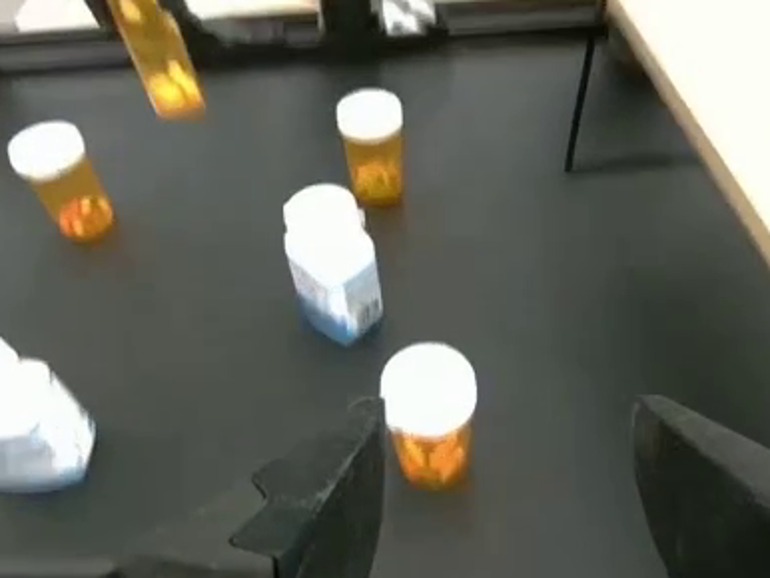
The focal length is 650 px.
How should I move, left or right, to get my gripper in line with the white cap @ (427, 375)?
Easy: left.
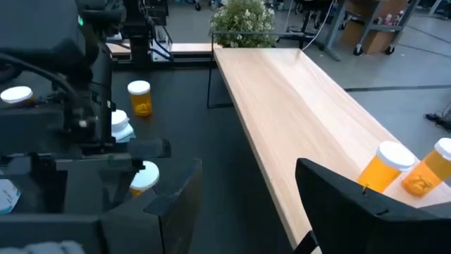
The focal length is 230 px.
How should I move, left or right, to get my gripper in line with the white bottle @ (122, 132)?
Easy: left.
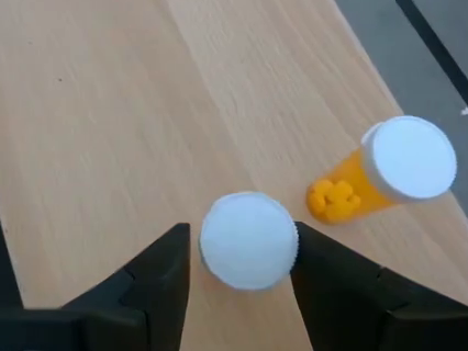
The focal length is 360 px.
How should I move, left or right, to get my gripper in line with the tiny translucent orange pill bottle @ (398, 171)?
Easy: right.
